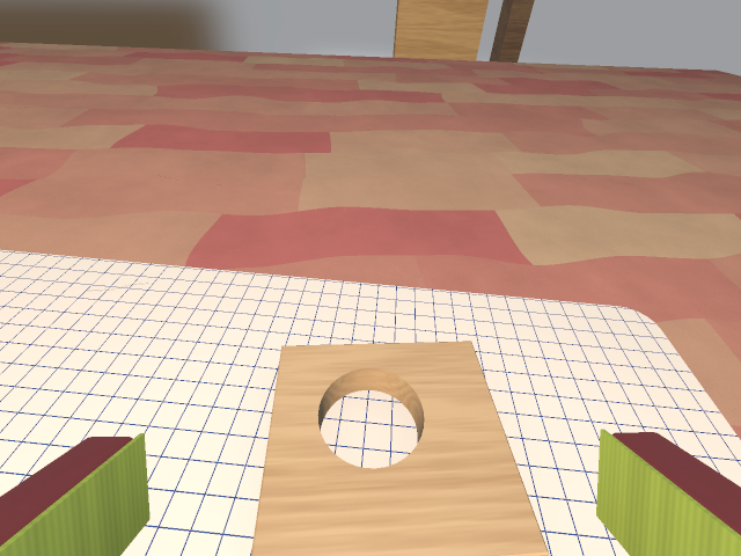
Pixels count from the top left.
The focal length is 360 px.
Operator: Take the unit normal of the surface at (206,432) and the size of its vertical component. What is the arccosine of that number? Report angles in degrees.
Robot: 0°
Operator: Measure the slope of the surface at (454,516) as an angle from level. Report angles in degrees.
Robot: 0°
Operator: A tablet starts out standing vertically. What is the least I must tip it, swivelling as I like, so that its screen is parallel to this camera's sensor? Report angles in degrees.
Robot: 40°
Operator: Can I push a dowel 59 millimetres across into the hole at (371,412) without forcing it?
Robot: no
